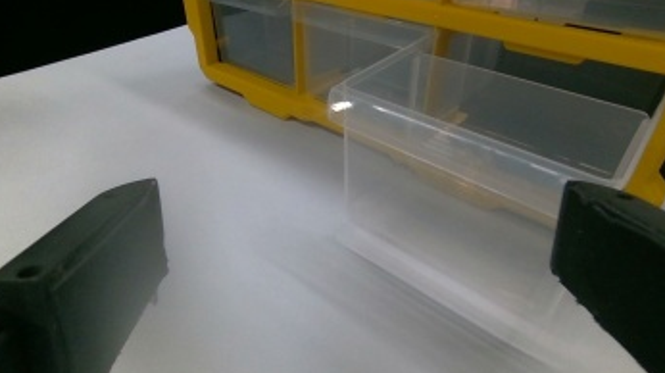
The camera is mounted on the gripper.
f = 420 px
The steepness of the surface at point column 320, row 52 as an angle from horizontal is 89 deg.
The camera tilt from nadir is 52 deg.
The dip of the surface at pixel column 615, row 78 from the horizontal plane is 78 deg.
